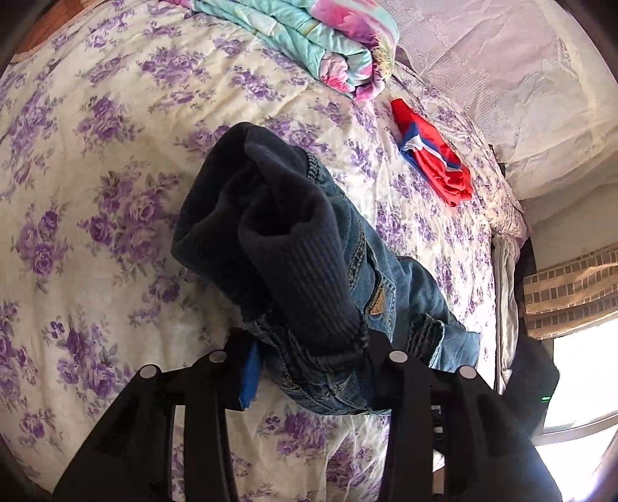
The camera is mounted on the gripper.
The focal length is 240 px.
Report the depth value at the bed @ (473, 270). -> 0.47 meters
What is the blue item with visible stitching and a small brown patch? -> It is a denim garment, probably a pair of jeans.
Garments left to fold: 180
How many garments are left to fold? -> 180 garments
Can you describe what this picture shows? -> A black gripper is at a bundle of dark knit and blue denim clothing on a bed with a purple floral sheet, with a red cloth and a folded colourful blanket nearby.
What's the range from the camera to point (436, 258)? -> 0.34 meters
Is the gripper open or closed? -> The gripper is partly open, with its jaws apart around some fabric.
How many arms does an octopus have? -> An octopus has eight arms.
